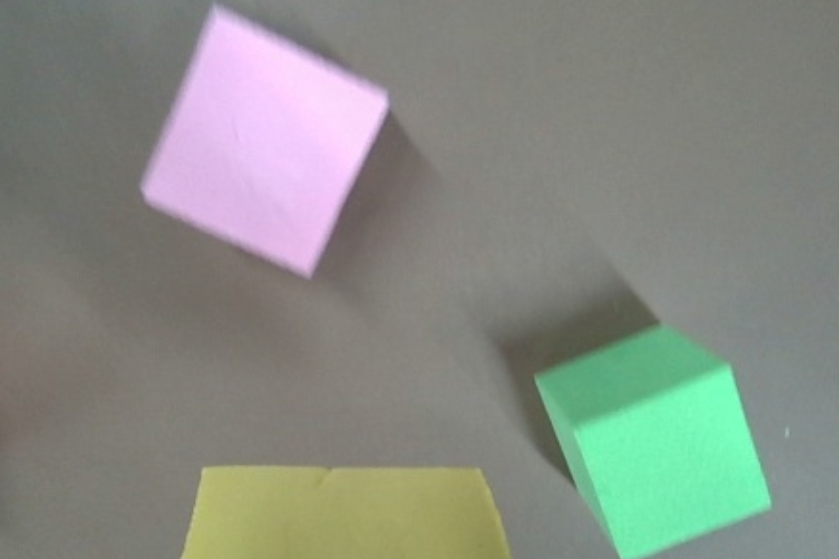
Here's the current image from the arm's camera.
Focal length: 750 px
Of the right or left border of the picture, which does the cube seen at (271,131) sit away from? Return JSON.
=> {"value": "right"}
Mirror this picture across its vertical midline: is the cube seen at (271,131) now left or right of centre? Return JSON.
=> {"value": "right"}
